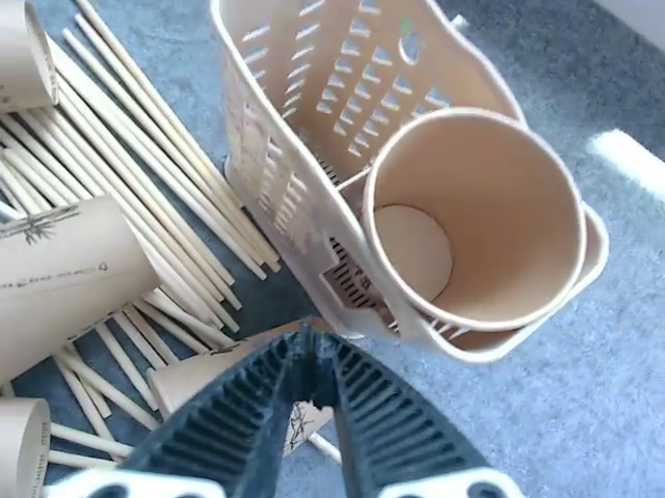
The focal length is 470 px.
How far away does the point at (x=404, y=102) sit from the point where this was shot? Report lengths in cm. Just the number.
21.4
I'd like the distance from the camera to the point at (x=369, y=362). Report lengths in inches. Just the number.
4.3
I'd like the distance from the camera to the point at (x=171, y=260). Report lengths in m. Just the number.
0.269
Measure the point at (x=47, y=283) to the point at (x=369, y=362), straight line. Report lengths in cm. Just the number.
15.5
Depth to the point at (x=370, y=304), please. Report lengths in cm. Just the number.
20.2
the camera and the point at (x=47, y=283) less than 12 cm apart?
No
